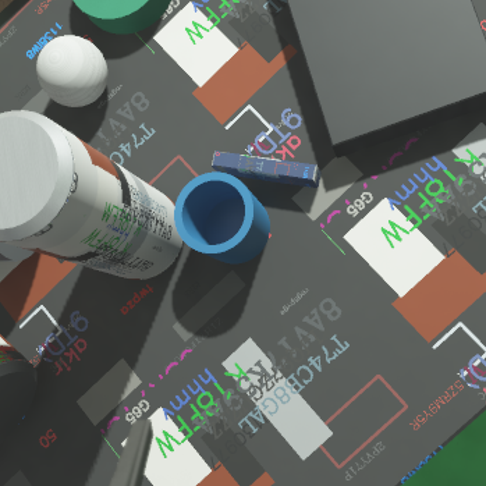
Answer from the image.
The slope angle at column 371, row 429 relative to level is 0°.
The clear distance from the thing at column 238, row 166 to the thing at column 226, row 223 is 0.9cm.
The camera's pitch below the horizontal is 72°.
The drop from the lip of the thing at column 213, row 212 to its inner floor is 3.6cm.
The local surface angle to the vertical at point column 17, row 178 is 90°.
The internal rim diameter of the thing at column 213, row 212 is 3.3cm.
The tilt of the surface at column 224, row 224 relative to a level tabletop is 0°.
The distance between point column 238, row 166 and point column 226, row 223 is 3.2cm.
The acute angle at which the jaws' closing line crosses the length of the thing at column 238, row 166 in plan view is 12°.
